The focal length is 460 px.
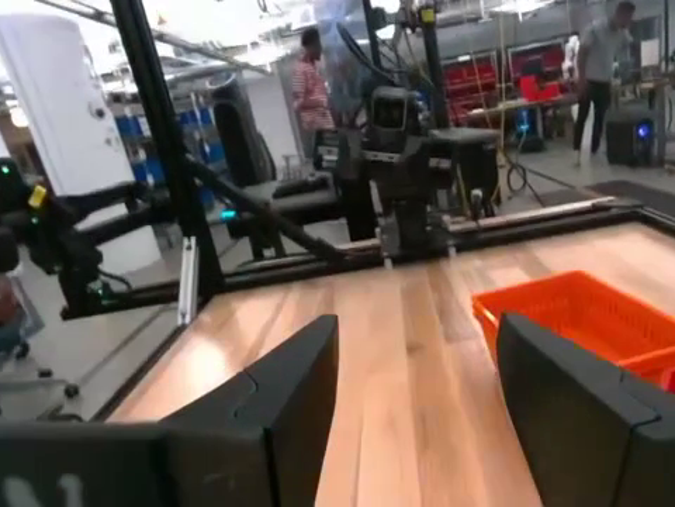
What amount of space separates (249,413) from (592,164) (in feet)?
14.478

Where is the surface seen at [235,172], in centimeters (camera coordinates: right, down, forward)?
(-37.2, -29.8, 171.1)

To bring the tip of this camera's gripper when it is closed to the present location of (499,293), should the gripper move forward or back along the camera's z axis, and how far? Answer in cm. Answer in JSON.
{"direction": "forward", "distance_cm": 31.1}

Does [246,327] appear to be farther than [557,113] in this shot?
No

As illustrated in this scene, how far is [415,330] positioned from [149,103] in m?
0.493

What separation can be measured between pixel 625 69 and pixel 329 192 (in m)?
3.600

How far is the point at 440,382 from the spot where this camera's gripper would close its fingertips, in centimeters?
33.0

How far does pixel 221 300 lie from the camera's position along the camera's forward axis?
0.763 metres

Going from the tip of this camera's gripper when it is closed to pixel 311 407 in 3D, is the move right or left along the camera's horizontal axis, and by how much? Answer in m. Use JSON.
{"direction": "left", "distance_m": 0.023}

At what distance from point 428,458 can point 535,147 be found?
4.044 metres

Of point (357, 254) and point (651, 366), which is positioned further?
point (357, 254)

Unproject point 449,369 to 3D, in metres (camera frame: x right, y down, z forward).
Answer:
(0.108, 0.112, 0.428)

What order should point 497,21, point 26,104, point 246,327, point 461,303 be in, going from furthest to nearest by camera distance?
point 497,21
point 26,104
point 246,327
point 461,303

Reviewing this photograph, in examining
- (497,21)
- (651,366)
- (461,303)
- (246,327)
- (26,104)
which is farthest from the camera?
(497,21)

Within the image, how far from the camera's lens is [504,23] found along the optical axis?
3.632m

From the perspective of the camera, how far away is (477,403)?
37.3 cm

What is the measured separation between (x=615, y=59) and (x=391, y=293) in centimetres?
400.8

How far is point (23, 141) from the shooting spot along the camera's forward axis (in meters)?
3.788

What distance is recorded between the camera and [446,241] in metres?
0.736

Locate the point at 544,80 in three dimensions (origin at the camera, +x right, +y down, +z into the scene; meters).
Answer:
(1.761, -1.461, 3.707)

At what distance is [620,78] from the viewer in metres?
3.570

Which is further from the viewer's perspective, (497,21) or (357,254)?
(497,21)

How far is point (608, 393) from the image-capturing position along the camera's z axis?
63mm

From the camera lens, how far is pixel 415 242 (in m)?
0.744

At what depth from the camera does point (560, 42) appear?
3.605 meters

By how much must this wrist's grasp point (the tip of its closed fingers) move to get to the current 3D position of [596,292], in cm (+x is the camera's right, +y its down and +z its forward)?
(21.0, 1.5, 27.3)

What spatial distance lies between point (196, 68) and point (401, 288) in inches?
155.26
